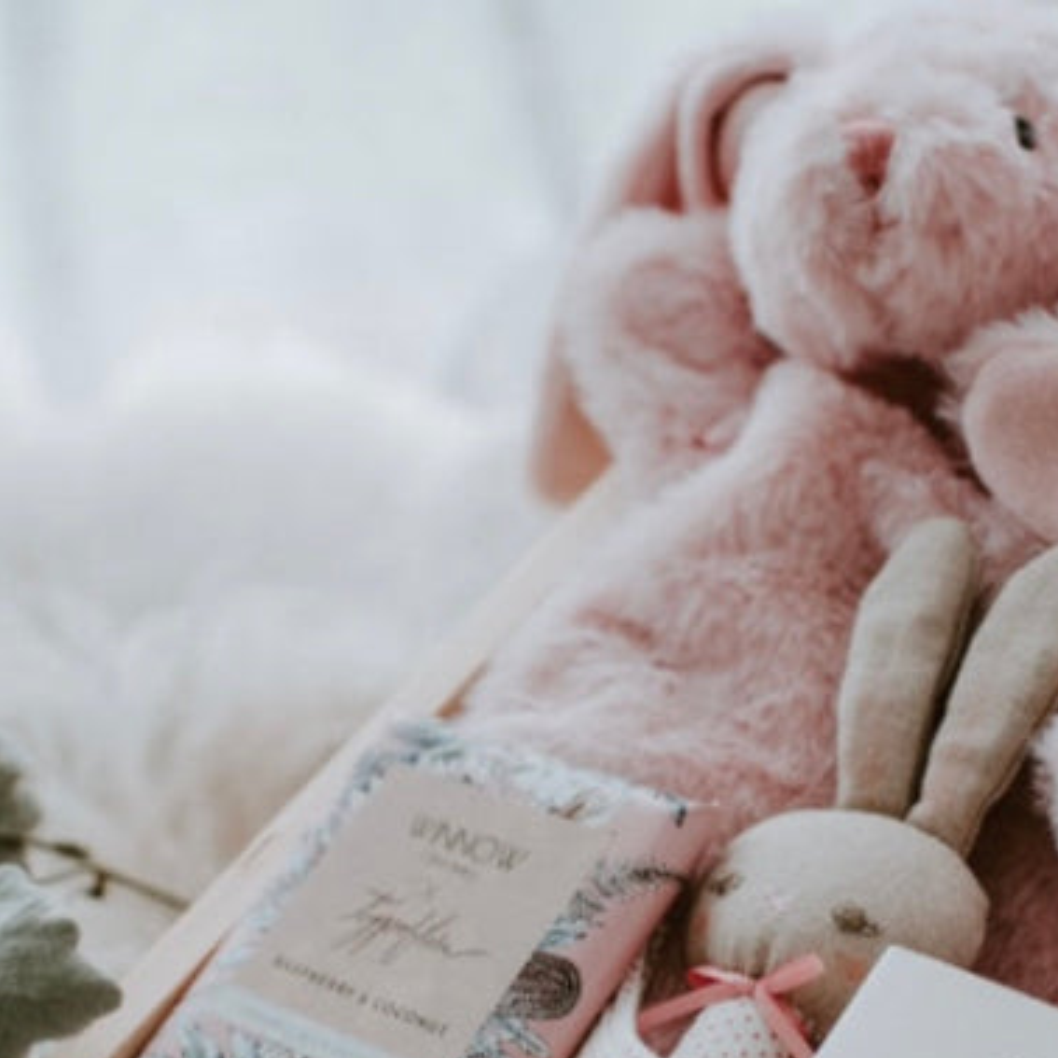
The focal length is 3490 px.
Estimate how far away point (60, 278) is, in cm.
90.7
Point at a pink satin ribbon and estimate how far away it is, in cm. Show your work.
Location: (759, 995)
Edges: (639, 1017), (821, 975)
Size in pixels = sqrt((821 - 639)^2 + (1017 - 975)^2) = 187 px
Actual size: about 3.2 cm
Depth = focal length * actual size / size in pixels = 3490 * 3.2 / 187 = 59.7 cm
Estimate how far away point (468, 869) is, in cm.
63.1
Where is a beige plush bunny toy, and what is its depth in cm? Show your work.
Location: (905, 785)
Edges: (773, 972), (1056, 547)
Size in pixels = sqrt((1056 - 773)^2 + (972 - 547)^2) = 511 px
Actual size: about 9.0 cm
Depth = focal length * actual size / size in pixels = 3490 * 9.0 / 511 = 61.5 cm
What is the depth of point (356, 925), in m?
0.63
